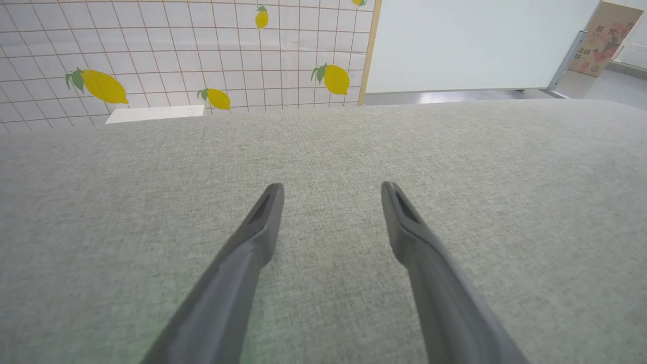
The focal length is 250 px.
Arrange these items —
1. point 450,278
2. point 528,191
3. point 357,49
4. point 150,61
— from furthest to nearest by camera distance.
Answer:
point 357,49 > point 150,61 > point 528,191 > point 450,278

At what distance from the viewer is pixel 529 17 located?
100.3 centimetres

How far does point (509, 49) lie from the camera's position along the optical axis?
1082 mm

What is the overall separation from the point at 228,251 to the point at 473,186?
0.182 metres

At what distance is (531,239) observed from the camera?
0.122m

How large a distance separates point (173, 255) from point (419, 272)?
0.116 m

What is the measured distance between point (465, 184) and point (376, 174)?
0.229 feet

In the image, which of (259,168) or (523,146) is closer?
(259,168)

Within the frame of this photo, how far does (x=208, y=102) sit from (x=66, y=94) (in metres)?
0.330

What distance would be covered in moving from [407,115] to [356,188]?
0.420 feet

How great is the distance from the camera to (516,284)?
0.334 feet

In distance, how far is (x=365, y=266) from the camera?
0.126 meters

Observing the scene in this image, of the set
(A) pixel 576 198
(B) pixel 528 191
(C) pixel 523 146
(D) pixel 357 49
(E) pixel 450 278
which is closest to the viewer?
(E) pixel 450 278

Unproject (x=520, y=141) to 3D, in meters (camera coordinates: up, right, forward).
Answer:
(0.028, 0.180, 0.220)

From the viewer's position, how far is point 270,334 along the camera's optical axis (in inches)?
3.22

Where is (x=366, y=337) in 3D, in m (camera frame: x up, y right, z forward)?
(-0.066, 0.017, 0.096)

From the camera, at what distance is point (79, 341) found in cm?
7.2

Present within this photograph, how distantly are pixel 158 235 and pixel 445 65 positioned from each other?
1.211m

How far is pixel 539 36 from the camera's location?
1.077m

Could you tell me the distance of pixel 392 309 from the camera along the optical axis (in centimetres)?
10.9

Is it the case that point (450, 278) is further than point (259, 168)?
No

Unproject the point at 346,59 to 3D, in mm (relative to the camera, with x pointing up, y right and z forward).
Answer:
(331, 69, 719)

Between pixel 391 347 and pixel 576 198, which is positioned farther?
pixel 576 198
